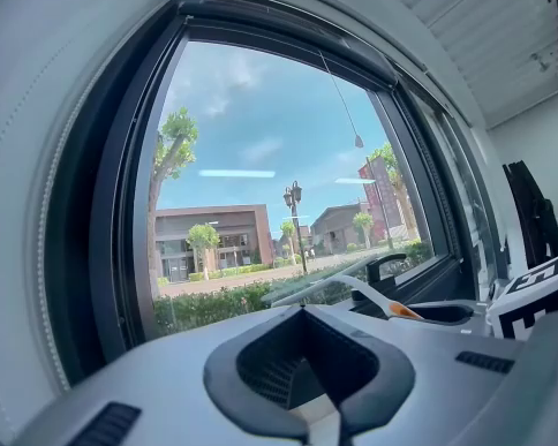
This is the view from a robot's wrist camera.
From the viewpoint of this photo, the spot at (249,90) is 15.0 in away.
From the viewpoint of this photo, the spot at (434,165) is 18.0 in away.
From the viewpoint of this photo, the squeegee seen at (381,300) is 7.5 in away.
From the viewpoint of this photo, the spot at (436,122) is 55.3 in away.
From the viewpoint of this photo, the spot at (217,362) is 2.1 in away.
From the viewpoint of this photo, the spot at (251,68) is 15.9 in away.
